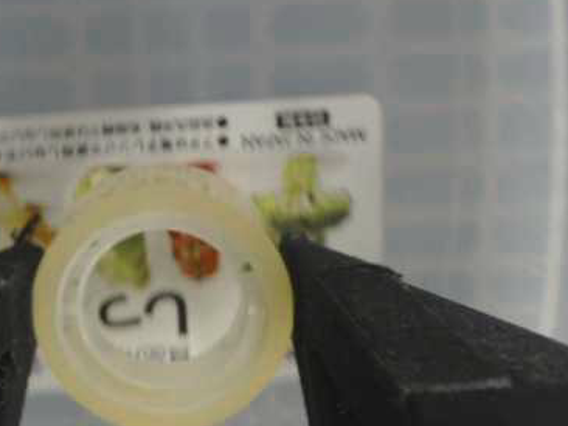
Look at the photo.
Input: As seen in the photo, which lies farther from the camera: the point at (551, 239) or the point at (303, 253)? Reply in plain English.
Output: Probably the point at (551, 239).
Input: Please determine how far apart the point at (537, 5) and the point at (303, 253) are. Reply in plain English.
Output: It's about 60 millimeters.
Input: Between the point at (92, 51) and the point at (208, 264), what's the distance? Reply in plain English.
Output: I get 43 millimeters.
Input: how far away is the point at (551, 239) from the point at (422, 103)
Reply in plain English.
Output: Best guess: 35 millimeters.
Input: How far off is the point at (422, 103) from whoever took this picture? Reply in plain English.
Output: Maybe 173 millimeters.
